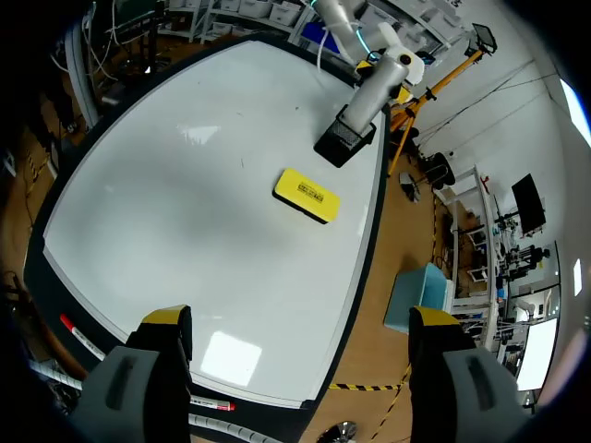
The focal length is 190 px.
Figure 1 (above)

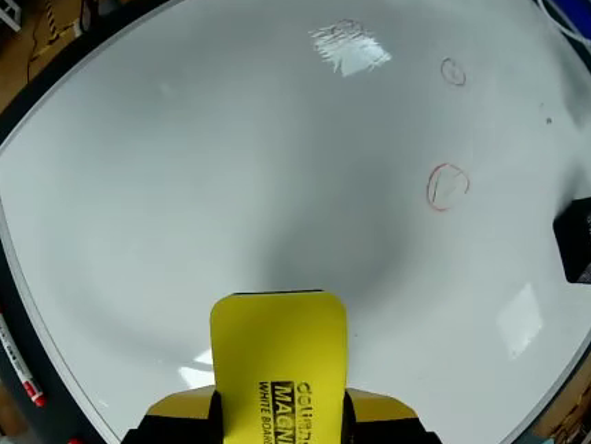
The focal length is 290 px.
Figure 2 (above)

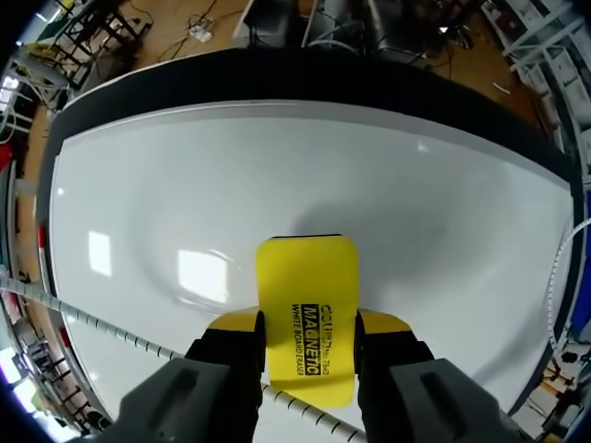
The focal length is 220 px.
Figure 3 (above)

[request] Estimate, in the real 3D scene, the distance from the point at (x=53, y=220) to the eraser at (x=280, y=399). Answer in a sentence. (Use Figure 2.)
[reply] The distance from the point at (x=53, y=220) to the eraser at (x=280, y=399) is 9.4 in.
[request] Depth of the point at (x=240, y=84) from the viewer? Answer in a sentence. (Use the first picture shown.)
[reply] Relative to the camera, the point at (x=240, y=84) sits at a depth of 14.2 in.
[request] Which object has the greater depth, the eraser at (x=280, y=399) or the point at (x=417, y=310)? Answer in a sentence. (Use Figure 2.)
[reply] Given the eraser at (x=280, y=399) and the point at (x=417, y=310), the farther one from the lens is the point at (x=417, y=310).
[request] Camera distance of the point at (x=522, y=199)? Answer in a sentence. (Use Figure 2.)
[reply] The z-distance from the camera to the point at (x=522, y=199) is 8.1 in.
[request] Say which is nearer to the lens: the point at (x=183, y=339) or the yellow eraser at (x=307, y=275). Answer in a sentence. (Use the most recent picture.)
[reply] In the depth comparison of the point at (x=183, y=339) and the yellow eraser at (x=307, y=275), the closer one is the yellow eraser at (x=307, y=275).
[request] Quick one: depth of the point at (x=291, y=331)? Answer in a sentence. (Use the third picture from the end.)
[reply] The distance from the camera to the point at (x=291, y=331) is 10.2 in.
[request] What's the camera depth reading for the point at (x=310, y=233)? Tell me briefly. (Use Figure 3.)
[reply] The depth of the point at (x=310, y=233) is 6.0 in.
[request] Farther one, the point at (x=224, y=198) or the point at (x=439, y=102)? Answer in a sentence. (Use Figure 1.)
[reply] When the point at (x=224, y=198) and the point at (x=439, y=102) are compared by camera distance, the farther is the point at (x=439, y=102).
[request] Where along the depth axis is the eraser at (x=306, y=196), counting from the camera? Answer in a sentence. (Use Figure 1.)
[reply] The distance from the camera to the eraser at (x=306, y=196) comes out to 12.1 in.
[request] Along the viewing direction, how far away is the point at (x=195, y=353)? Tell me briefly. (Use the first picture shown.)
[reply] The point at (x=195, y=353) sits 7.7 in from the camera.
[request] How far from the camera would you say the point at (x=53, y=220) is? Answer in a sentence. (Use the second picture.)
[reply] The distance from the camera to the point at (x=53, y=220) is 7.3 in.
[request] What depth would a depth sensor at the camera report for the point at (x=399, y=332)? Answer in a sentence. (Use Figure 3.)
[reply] From the lens, the point at (x=399, y=332) is about 2.8 in away.
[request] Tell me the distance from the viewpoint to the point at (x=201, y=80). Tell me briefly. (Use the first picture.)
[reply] The point at (x=201, y=80) is at a depth of 12.7 in.
